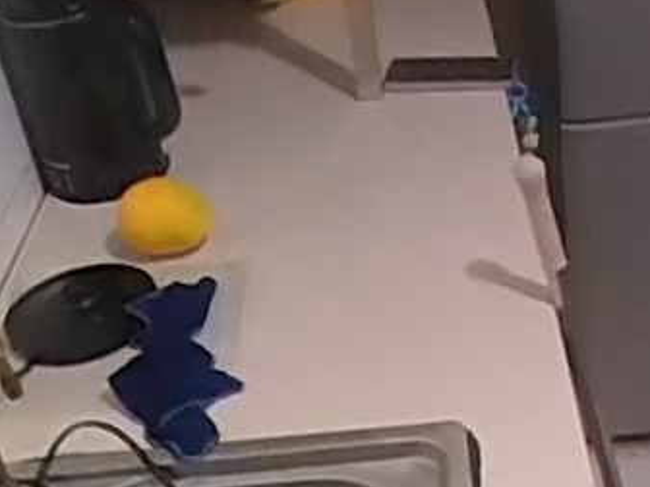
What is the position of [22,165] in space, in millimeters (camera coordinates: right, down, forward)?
(-317, -82, 1171)

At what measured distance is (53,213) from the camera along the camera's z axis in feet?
3.94

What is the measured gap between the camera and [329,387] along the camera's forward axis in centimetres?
150.9

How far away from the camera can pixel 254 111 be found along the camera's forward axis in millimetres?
1358

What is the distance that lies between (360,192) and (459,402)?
0.34 meters

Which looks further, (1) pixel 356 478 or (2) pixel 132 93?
(2) pixel 132 93

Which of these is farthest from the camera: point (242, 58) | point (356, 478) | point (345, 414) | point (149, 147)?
point (345, 414)

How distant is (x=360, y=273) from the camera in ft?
4.76

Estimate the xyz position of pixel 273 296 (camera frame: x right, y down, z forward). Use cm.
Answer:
(-6.9, 7.2, 147.5)

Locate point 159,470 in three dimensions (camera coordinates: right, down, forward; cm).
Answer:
(-12.8, 17.7, 84.5)

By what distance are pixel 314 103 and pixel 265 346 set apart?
0.36m

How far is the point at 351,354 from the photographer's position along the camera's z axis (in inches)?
58.72

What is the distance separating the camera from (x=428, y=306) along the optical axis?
1.45 m

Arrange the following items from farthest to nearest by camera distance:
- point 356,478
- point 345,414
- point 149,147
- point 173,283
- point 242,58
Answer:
point 345,414 → point 242,58 → point 149,147 → point 173,283 → point 356,478

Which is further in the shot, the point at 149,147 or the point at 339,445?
the point at 149,147

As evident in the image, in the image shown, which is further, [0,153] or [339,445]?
[0,153]

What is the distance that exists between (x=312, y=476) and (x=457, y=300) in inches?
25.17

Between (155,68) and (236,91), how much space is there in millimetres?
241

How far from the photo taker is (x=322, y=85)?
4.399ft

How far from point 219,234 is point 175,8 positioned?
28.35 inches

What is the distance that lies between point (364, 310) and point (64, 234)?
0.45 metres

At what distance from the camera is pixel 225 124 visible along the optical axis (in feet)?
4.50

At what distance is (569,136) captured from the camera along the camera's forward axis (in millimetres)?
1455
